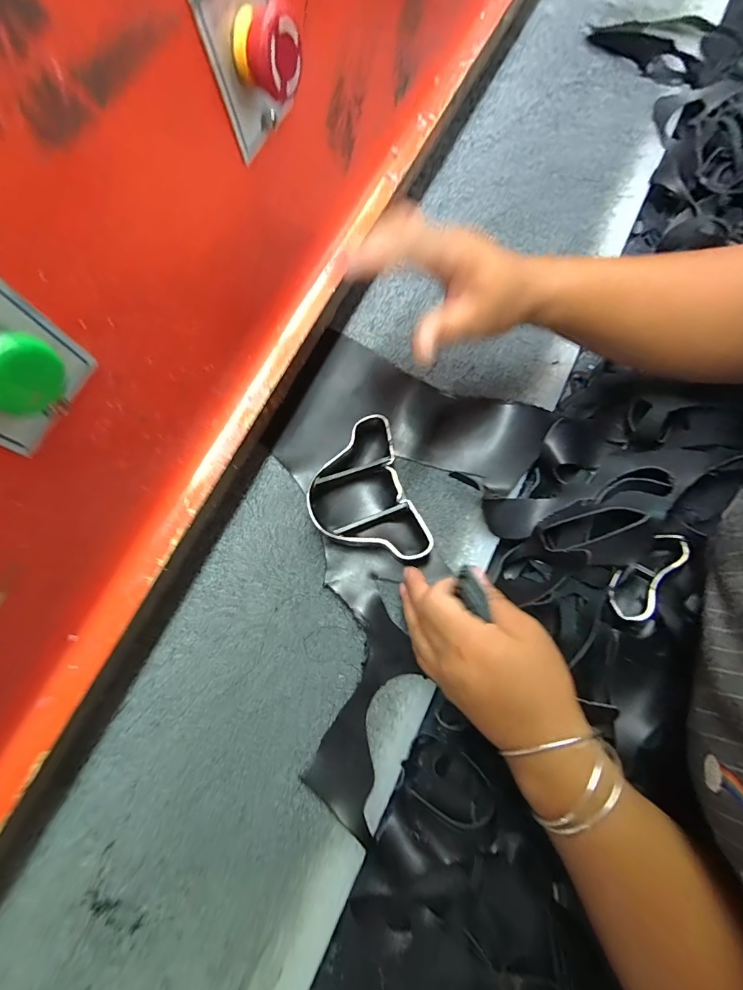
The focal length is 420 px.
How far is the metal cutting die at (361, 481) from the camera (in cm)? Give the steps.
Opposite edges: (360, 419), (417, 566)
Real span ~ 13.9 cm
Span in pixels = sqrt((417 - 360)**2 + (566 - 419)**2) = 158 px
Distance from the camera = focal length * real span / span in pixels = 420 * 13.9 / 158 = 36.9 cm
